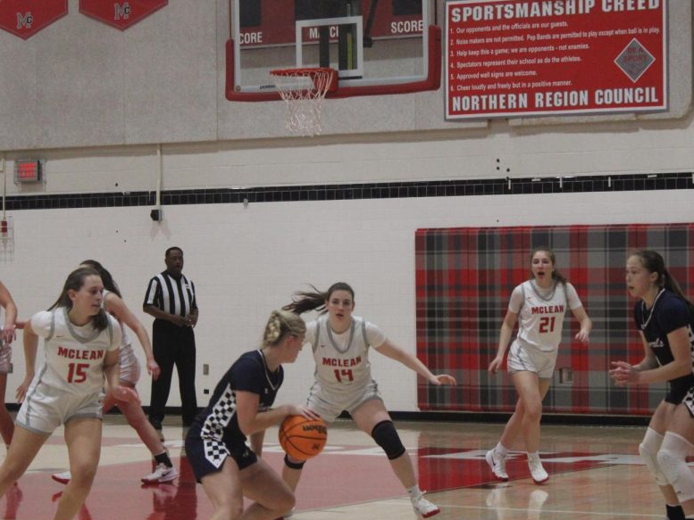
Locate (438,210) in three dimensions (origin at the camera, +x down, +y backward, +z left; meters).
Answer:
(-0.57, -16.30, -1.04)

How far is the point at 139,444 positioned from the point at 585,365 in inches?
192

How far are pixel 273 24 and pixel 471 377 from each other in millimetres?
4627

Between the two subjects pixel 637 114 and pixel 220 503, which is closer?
pixel 220 503

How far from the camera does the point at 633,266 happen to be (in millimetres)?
7732

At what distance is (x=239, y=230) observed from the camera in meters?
17.1

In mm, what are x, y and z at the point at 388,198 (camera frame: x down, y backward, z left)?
(-710, -16504, -482)

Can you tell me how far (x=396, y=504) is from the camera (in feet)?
32.8

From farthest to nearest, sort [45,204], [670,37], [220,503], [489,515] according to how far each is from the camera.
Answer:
1. [45,204]
2. [670,37]
3. [489,515]
4. [220,503]

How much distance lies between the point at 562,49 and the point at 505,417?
4.15m

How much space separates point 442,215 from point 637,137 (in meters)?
2.32

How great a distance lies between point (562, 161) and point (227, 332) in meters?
4.49

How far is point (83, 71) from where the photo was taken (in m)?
17.7

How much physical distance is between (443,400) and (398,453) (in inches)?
285

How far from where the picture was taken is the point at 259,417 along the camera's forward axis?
7.09m

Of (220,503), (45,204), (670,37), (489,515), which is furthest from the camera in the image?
(45,204)

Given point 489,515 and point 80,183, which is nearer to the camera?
point 489,515

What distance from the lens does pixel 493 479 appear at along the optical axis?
1127 centimetres

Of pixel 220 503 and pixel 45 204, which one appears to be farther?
pixel 45 204

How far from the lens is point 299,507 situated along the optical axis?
9900 mm

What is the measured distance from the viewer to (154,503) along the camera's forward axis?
1000cm

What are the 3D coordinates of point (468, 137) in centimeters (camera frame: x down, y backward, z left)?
(-138, -1616, -136)

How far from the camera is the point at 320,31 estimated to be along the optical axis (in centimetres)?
1607
